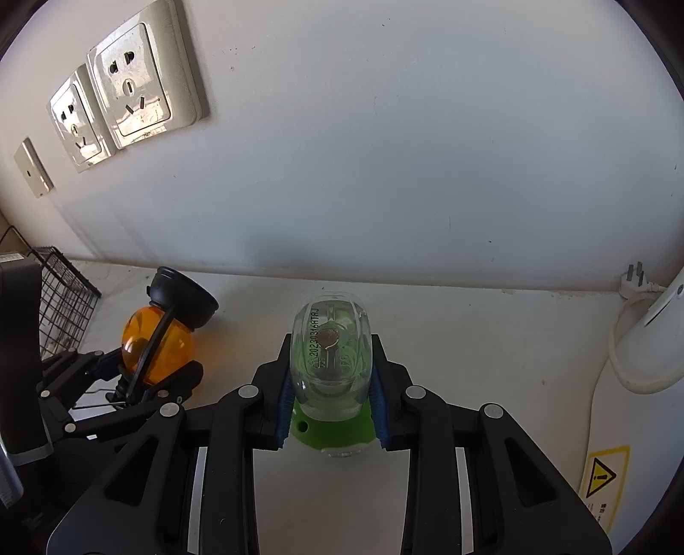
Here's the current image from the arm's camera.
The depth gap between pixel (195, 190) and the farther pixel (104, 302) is 2.5 in.
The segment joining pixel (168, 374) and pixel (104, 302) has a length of 7.4 in.
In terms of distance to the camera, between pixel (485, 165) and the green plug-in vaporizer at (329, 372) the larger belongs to pixel (485, 165).
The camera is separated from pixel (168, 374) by 5.4 in.
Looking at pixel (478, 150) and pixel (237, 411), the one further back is pixel (478, 150).
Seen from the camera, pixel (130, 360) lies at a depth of 5.2 in.
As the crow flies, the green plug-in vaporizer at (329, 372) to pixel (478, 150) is 4.9 in.
